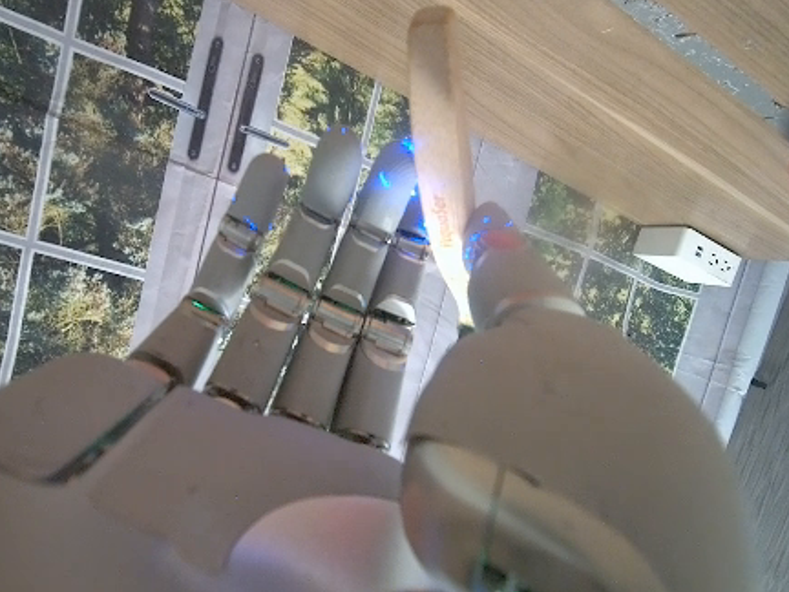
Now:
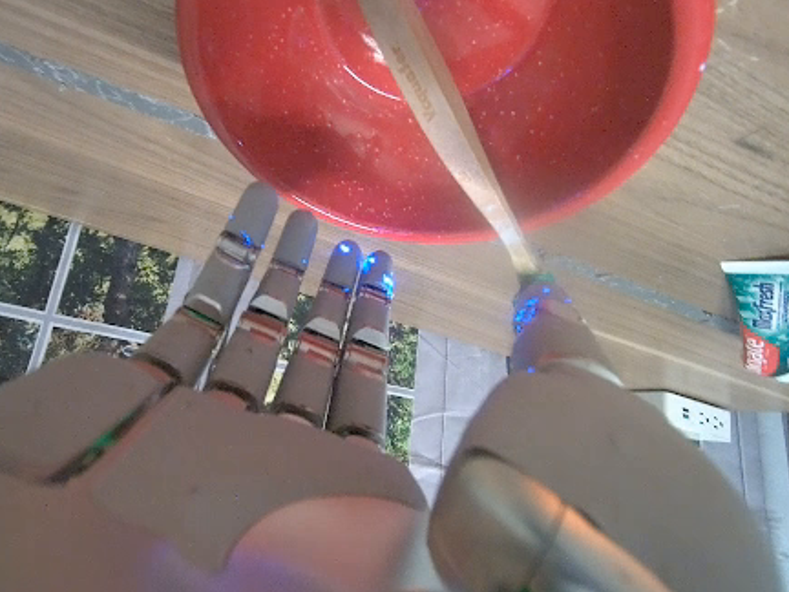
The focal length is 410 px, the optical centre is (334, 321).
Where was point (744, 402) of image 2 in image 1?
[761, 247]
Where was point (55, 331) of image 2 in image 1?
[76, 58]
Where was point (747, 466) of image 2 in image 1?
[736, 313]
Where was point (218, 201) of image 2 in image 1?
out of view
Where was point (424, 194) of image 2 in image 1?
out of view
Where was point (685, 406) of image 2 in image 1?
[701, 245]
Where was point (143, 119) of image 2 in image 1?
out of view
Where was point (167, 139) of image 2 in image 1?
out of view
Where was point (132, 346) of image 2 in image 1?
[157, 89]
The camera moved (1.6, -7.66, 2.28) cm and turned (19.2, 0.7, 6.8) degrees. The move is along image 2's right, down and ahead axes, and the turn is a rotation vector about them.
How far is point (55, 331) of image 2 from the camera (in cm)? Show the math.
Match in image 1: (76, 58)
Lens distortion: small, but non-square pixels can throw off triangulation
Depth ≈ 45.3 cm
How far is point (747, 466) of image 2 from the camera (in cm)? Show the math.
Match in image 1: (736, 313)
Lens distortion: small, but non-square pixels can throw off triangulation
Depth ≈ 65.4 cm
